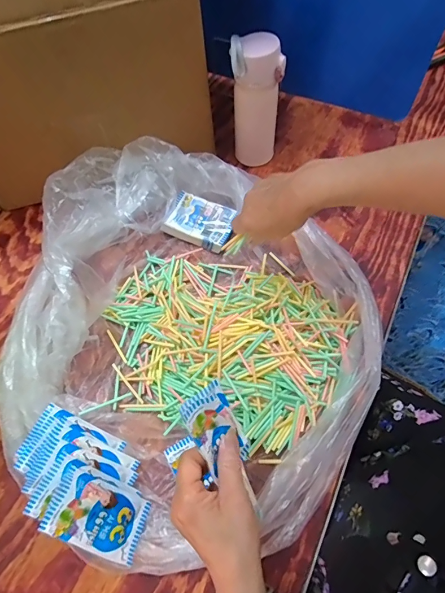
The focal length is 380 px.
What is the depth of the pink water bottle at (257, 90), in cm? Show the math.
Edge pixels: (255, 32), (263, 165)
Actual size ≈ 21.3 cm
Size in the image = √((263 - 255)² + (165 - 32)²) = 133 px
Depth = focal length × actual size / size in the image = 380 × 21.3 / 133 = 60.9 cm
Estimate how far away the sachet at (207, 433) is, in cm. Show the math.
Edge pixels: (207, 385), (245, 460)
Actual size ≈ 7.7 cm
Size in the image = √((245 - 207)² + (460 - 385)²) = 84 px
Depth = focal length × actual size / size in the image = 380 × 7.7 / 84 = 34.8 cm
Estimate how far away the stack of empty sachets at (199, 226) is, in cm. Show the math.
Edge pixels: (172, 211), (231, 235)
Actual size ≈ 10.2 cm
Size in the image = √((231 - 172)² + (235 - 211)²) = 64 px
Depth = focal length × actual size / size in the image = 380 × 10.2 / 64 = 60.6 cm
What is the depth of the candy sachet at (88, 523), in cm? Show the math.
Edge pixels: (54, 493), (142, 533)
Actual size ≈ 10.4 cm
Size in the image = √((142 - 54)² + (533 - 493)²) = 97 px
Depth = focal length × actual size / size in the image = 380 × 10.4 / 97 = 40.7 cm
